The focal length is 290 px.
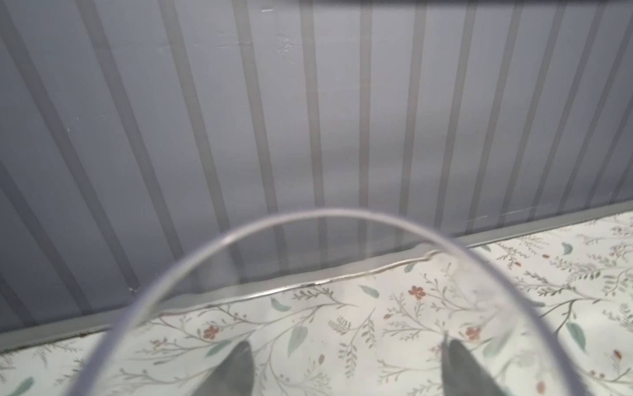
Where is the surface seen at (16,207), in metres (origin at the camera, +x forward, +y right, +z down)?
(0.314, -0.281, 0.008)

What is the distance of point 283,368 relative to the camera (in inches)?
10.85

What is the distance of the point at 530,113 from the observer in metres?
0.35

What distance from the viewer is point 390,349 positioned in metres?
0.28

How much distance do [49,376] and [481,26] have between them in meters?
0.53

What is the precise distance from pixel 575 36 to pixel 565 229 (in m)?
0.24

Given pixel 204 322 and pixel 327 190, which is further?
pixel 327 190

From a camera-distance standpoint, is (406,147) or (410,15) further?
(406,147)

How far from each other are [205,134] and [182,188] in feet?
0.21

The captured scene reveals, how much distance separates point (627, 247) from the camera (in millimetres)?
351

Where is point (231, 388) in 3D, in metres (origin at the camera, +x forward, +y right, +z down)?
(0.081, -0.021, 0.046)

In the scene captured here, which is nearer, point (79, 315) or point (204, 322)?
point (204, 322)

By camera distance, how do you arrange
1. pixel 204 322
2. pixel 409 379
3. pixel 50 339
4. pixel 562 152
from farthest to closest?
pixel 562 152 > pixel 50 339 > pixel 204 322 > pixel 409 379

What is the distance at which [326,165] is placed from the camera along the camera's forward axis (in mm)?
342

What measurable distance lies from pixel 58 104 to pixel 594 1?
549 millimetres

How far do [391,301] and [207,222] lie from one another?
0.22m

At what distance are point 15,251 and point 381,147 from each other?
39.3 centimetres

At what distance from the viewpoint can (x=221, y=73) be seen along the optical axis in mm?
280

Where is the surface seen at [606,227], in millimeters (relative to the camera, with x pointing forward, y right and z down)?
(386, 425, 41)

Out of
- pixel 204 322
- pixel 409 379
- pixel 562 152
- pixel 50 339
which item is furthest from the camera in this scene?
pixel 562 152

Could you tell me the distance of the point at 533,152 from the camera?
0.38 metres

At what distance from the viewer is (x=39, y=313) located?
0.38 metres

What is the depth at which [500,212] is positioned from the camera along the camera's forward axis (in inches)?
16.70
